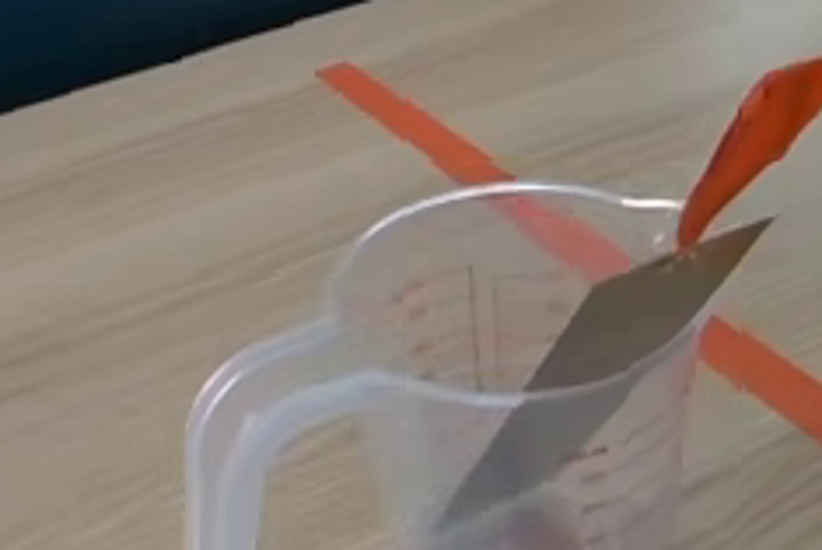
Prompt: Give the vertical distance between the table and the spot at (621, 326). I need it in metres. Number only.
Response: 0.101

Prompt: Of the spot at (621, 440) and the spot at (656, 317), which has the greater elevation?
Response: spot at (656, 317)

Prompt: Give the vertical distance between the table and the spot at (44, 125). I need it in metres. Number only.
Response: 0.000

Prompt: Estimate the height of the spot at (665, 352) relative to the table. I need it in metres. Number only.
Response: 0.088

